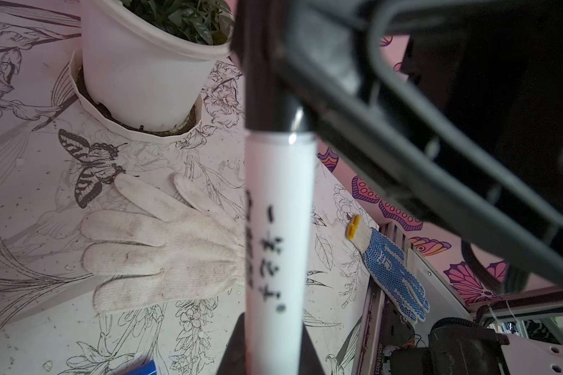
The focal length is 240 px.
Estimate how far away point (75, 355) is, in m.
0.193
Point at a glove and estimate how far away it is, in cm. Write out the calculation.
Position in the image: (185, 262)
Edge pixels: (153, 186), (171, 300)
Apparent span = sqrt((171 - 153)^2 + (300 - 186)^2) = 115 px
Real span ≈ 12.2 cm
Depth = focal length * real span / apparent span = 240 * 12.2 / 115 = 25.5 cm
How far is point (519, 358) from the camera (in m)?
0.254
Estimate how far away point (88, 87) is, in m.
0.282
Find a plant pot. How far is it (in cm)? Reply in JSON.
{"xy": [147, 69], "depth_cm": 24.1}
